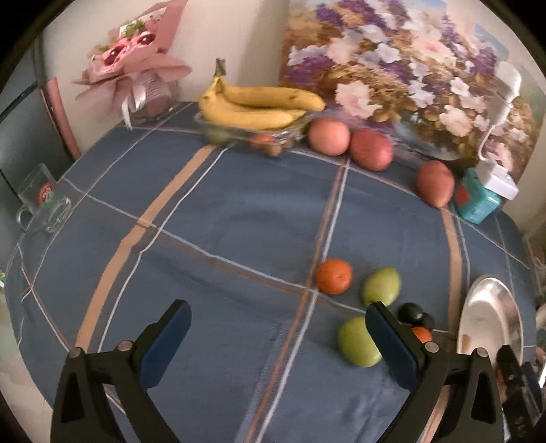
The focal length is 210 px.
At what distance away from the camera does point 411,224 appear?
26.3 centimetres

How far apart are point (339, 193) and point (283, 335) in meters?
0.203

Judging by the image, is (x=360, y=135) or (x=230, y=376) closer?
(x=230, y=376)

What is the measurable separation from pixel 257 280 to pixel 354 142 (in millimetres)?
273

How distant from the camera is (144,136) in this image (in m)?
0.370

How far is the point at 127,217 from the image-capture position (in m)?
0.246

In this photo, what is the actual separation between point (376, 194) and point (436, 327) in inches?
8.30

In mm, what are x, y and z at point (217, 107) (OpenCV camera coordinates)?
(-96, -217, 286)

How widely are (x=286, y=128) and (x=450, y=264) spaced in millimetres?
320

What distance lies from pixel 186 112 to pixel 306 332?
540 mm

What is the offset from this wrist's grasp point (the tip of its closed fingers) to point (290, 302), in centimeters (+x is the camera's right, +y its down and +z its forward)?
(1.5, 2.8, 7.2)

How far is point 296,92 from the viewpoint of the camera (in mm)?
268

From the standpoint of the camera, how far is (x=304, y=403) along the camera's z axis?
14.9cm

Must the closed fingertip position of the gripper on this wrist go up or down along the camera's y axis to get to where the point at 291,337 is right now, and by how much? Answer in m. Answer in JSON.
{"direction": "down", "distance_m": 0.059}

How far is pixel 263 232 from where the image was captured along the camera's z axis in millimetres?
245

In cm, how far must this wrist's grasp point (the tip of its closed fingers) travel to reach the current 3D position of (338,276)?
8.7

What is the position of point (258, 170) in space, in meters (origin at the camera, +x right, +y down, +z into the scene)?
(-0.027, -0.104, 0.302)

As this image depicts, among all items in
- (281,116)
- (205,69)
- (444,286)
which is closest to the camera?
(444,286)

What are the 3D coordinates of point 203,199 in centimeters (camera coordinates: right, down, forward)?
(-9.8, -5.4, 26.8)

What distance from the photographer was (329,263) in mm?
201

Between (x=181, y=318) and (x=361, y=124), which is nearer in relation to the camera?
(x=181, y=318)

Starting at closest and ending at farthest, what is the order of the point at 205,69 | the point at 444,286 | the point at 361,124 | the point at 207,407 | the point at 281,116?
1. the point at 207,407
2. the point at 444,286
3. the point at 281,116
4. the point at 361,124
5. the point at 205,69

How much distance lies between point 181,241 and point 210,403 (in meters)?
0.182

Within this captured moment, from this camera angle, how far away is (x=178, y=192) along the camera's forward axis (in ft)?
0.896

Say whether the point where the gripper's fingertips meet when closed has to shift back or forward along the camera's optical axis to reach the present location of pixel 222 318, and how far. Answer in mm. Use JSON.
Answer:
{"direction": "forward", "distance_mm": 59}

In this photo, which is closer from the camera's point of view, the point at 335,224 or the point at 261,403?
the point at 261,403

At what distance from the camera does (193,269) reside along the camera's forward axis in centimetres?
21.5
